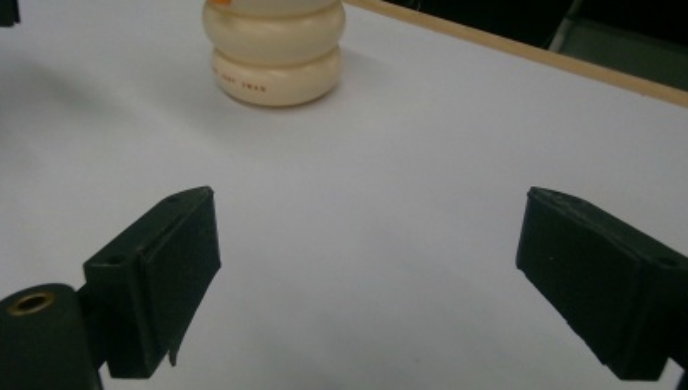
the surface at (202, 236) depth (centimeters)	8.5
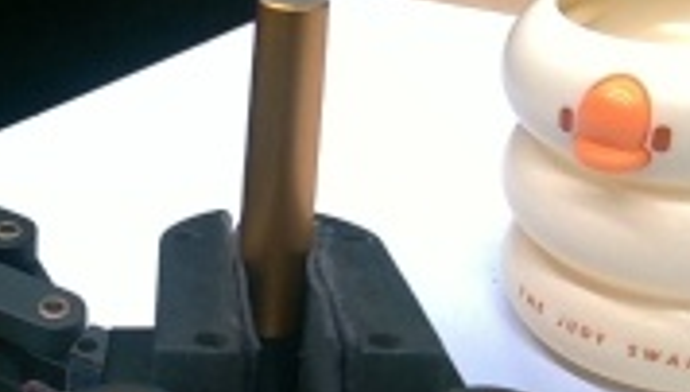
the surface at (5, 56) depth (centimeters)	97.3
